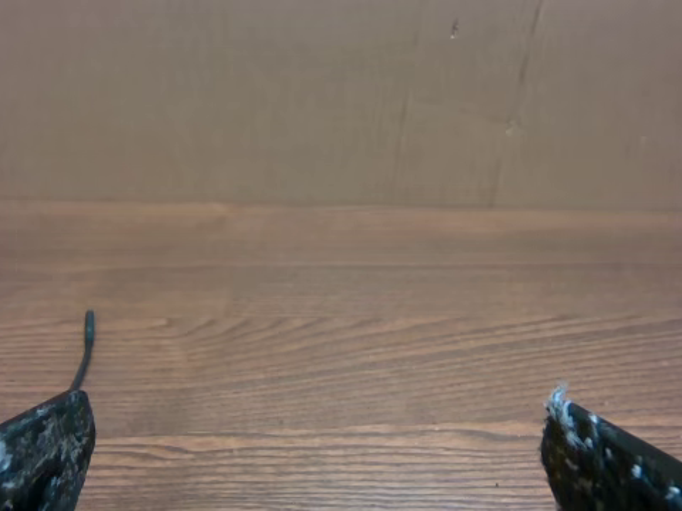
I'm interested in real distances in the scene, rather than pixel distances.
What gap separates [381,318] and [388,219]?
216 millimetres

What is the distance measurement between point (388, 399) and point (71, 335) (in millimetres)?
254

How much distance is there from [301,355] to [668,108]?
0.610 metres

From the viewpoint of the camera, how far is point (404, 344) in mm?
385

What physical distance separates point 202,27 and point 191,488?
1.542ft

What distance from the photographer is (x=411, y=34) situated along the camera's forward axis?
21.45 inches

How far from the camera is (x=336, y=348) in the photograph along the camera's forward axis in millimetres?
375

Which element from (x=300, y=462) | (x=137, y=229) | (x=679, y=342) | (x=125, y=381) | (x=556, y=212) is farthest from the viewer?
(x=556, y=212)

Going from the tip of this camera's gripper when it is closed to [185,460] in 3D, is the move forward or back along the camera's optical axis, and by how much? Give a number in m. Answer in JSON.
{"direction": "forward", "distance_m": 0.179}

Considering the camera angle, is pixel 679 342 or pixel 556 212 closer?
pixel 679 342

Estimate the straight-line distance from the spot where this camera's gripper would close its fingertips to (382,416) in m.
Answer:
0.236

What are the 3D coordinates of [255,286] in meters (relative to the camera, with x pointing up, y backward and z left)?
(-0.030, -0.445, 0.083)

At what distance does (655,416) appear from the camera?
1.104ft

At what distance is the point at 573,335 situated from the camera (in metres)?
0.414

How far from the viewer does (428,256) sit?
52.4cm

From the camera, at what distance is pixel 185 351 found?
0.357 meters

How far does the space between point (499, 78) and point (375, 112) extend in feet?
0.527

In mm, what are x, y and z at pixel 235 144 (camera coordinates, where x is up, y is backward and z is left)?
(140, -577, 133)

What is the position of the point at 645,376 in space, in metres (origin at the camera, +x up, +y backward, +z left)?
(-0.097, -0.374, -0.244)

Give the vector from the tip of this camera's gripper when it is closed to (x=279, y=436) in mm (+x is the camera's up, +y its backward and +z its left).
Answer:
(-83, -200, 36)

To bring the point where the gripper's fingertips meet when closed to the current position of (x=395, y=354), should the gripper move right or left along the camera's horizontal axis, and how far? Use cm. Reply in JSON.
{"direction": "right", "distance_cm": 4.8}

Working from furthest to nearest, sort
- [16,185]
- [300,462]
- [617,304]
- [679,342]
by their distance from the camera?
[16,185]
[617,304]
[679,342]
[300,462]

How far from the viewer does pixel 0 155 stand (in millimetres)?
547

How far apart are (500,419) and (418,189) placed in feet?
1.236

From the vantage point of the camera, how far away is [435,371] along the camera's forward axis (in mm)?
360

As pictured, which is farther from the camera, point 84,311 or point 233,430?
point 84,311
